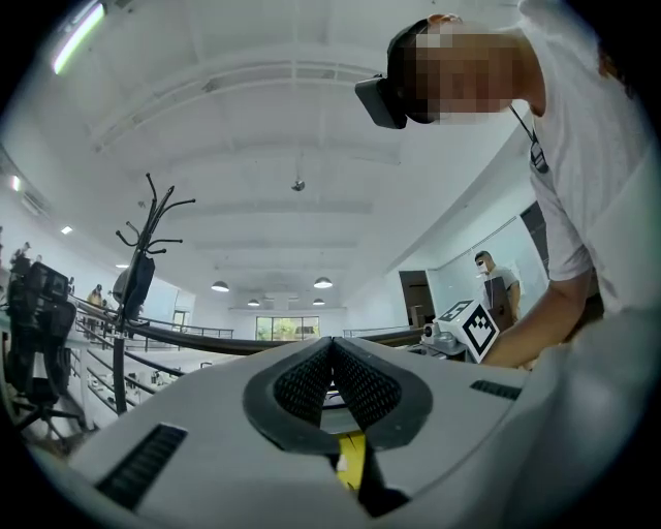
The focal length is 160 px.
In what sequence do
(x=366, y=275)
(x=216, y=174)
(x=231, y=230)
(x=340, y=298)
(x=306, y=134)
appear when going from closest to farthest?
1. (x=306, y=134)
2. (x=216, y=174)
3. (x=231, y=230)
4. (x=366, y=275)
5. (x=340, y=298)

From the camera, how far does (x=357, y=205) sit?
3.834m

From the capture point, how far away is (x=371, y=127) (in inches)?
83.30

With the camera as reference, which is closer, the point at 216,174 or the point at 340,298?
the point at 216,174

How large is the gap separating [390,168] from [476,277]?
352.0 centimetres

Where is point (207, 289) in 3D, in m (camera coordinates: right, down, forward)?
(-4.905, 0.979, 5.177)

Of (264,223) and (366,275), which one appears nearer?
(264,223)

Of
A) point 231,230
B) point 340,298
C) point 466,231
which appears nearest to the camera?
point 466,231

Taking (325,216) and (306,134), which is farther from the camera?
(325,216)

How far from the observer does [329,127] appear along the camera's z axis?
6.922 ft

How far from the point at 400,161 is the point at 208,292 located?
7507mm

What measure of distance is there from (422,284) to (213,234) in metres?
6.799

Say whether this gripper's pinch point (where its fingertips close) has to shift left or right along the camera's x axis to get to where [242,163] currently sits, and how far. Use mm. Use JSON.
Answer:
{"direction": "left", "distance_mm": 1760}

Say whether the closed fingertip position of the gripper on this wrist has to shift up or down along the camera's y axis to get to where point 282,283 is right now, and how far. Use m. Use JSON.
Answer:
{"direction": "down", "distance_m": 0.775}

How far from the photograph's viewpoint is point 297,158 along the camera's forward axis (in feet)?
8.551

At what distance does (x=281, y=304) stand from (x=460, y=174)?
7.106 m

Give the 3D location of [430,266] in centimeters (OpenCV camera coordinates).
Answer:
(312.6, 3.3, 449.1)

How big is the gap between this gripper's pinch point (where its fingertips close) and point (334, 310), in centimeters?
739.0

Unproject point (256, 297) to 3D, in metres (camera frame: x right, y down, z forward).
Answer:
(-3.409, 1.460, 6.642)

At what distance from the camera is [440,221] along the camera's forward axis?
2.069 m

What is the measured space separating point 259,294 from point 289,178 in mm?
5478

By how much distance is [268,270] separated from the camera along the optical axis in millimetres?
5960

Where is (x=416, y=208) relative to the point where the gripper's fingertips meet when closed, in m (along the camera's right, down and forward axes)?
(1.502, -1.065, 2.380)

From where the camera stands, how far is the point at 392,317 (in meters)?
3.790

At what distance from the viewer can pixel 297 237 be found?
4.782m

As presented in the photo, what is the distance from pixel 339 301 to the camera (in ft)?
24.240

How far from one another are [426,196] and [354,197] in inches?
70.13
